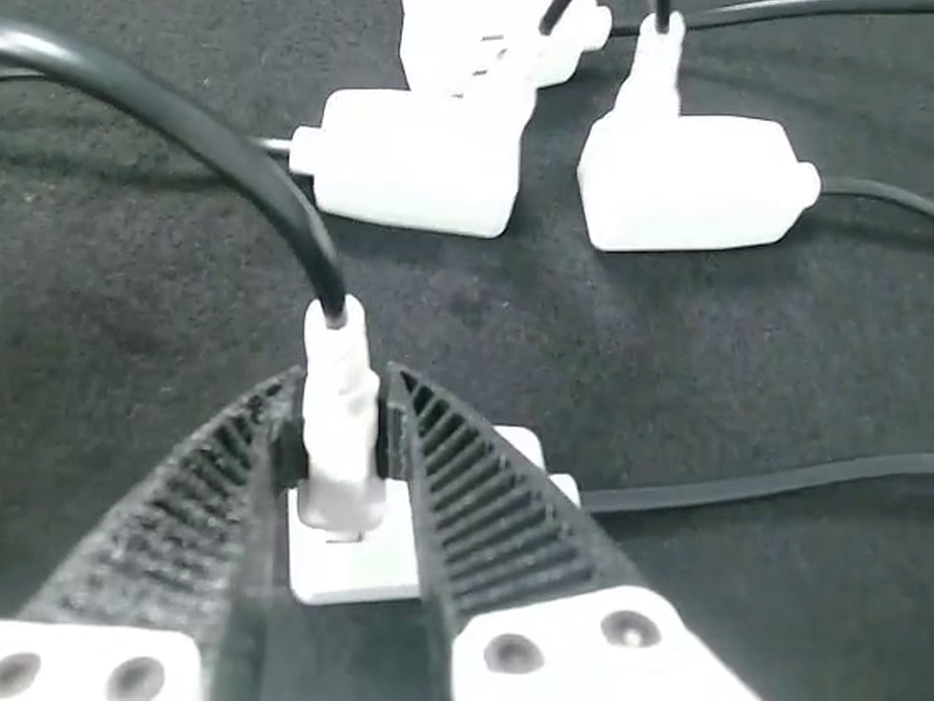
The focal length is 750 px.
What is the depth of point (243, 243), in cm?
18.7
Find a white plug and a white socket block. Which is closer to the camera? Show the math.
White plug: at (336, 433), depth ≈ 11.4 cm
White socket block: at (359, 564), depth ≈ 14.1 cm
Comparison: 11.4 < 14.1
Answer: white plug
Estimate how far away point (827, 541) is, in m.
0.16
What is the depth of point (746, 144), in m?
0.18
